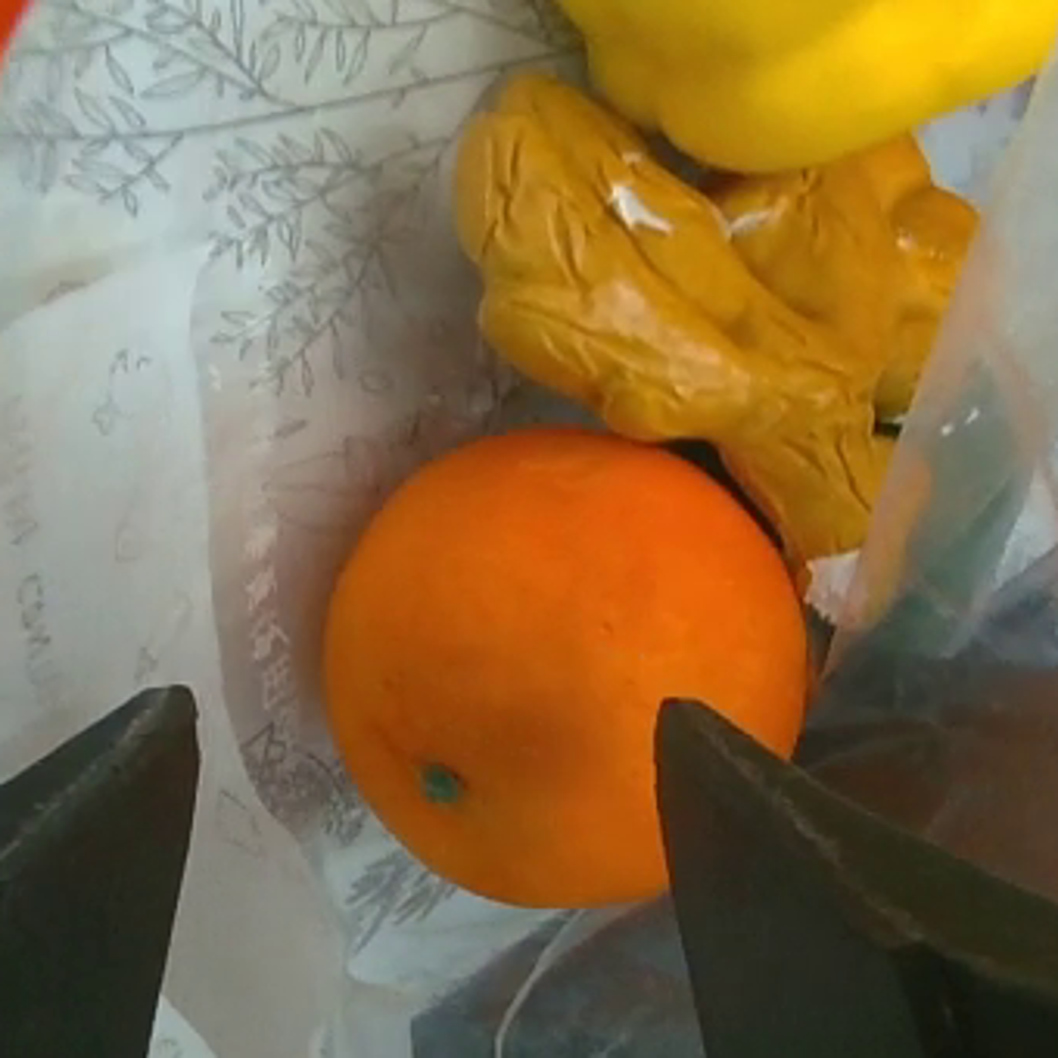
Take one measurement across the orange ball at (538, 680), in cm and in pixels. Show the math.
Real size ≈ 7.4 cm
Edges: (398, 835), (714, 487)
Apparent size = √((714 - 398)² + (835 - 487)²) = 470 px
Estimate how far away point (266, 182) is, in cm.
17.4
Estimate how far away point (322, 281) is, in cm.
18.7
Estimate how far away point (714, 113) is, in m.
0.183
